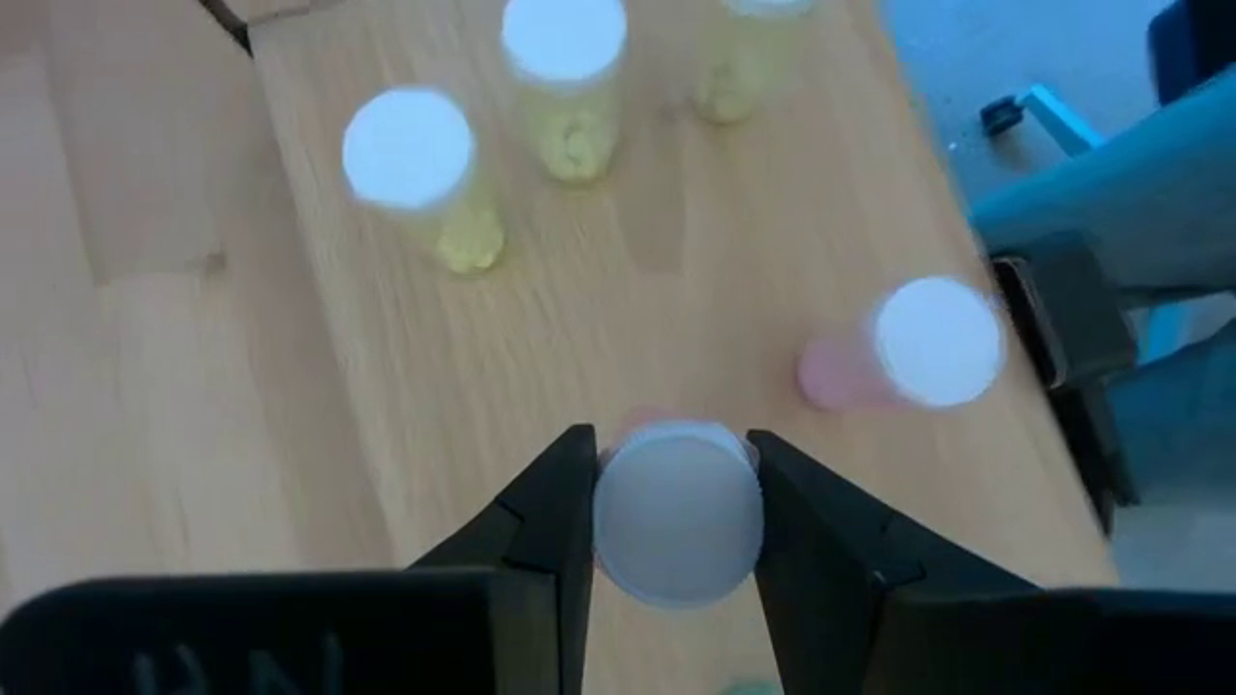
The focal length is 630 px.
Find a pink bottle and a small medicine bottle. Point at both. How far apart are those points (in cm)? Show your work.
Pink bottle: at (920, 358), depth ≈ 12.5 cm
Small medicine bottle: at (410, 141), depth ≈ 12.8 cm
Offset across the image ≈ 11.2 cm
Depth offset = 12.8 − 12.5 = 0.3 cm
Total distance = √(offset across the image² + depth offset²) = √(11.2² + 0.3²) = 11.2 cm
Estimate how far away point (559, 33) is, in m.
0.13
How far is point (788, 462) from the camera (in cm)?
9.1
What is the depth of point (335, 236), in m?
0.19
